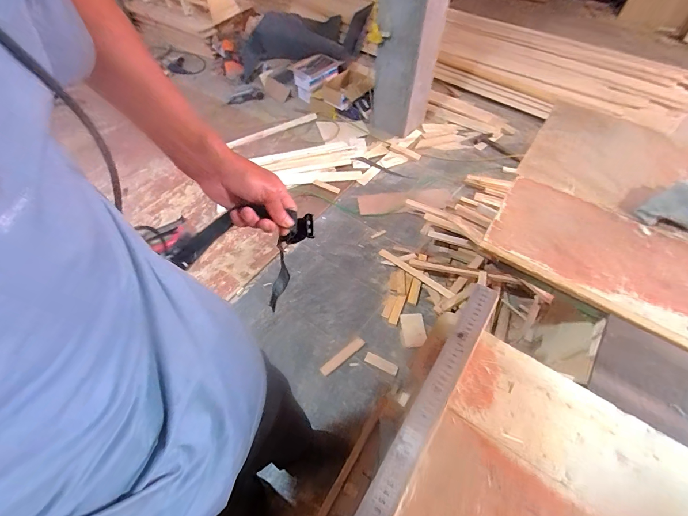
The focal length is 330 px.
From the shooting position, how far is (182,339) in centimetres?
29.8

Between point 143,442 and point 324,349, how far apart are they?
116.4 cm

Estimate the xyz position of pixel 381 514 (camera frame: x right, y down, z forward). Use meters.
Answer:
(0.043, 0.294, 0.381)

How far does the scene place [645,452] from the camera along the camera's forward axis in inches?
18.18

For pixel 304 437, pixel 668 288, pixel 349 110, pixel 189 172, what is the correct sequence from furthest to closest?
pixel 349 110 > pixel 304 437 > pixel 668 288 > pixel 189 172

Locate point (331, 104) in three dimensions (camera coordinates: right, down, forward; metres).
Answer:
(-0.087, -1.041, 2.251)

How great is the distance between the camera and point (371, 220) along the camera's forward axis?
1.821 meters

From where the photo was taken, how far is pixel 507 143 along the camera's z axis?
6.879ft

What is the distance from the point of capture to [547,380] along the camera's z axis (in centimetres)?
51.7

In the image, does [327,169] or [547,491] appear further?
[327,169]

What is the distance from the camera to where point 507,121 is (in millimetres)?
2178

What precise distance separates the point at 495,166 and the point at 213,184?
199.2cm

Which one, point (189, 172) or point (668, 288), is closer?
point (189, 172)

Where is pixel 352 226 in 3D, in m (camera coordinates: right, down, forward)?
(0.045, -0.170, 1.788)

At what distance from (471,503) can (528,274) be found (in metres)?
0.402

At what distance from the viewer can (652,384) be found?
1.699 ft

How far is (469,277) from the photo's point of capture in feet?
4.803

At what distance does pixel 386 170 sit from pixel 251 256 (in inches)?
37.73

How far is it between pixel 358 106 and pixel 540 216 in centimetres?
177.2

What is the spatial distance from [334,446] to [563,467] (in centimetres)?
84.2

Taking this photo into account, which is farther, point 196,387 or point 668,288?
point 668,288

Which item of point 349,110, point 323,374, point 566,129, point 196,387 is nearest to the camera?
point 196,387

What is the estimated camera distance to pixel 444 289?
146.4 centimetres
